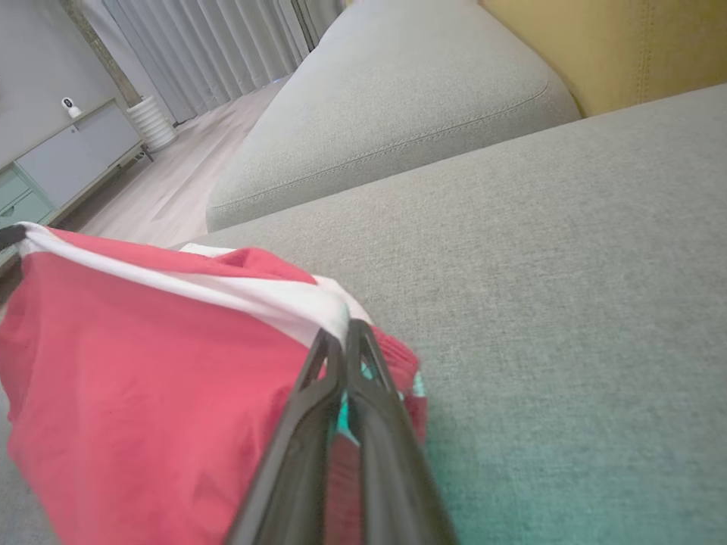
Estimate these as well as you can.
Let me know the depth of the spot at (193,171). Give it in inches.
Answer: approx. 86.5 in
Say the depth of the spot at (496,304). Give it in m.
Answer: approx. 0.173 m
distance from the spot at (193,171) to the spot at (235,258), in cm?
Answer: approx. 227.3 cm
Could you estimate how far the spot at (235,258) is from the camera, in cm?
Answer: approx. 21.1 cm
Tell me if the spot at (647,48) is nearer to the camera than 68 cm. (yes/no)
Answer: yes
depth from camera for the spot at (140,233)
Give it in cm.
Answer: approx. 169.7 cm
